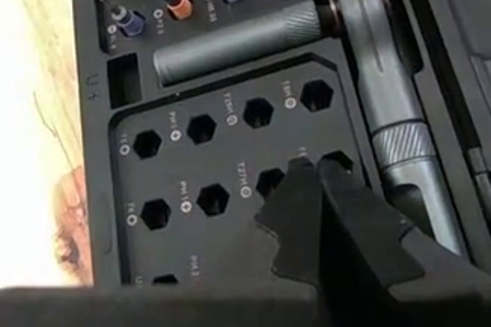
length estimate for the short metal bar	0.046 m
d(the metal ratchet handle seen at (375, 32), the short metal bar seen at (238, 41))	0.032 m
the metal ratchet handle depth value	0.110 m
